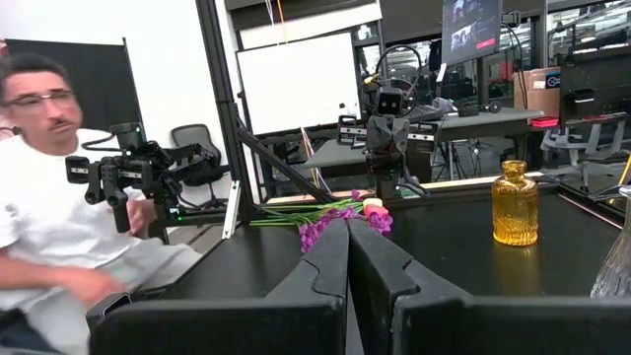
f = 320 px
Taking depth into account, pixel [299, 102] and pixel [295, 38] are 2.2 feet apart.
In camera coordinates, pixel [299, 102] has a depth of 11.3 feet.
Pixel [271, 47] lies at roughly 11.1 feet from the camera.
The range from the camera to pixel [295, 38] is 11.1 feet.
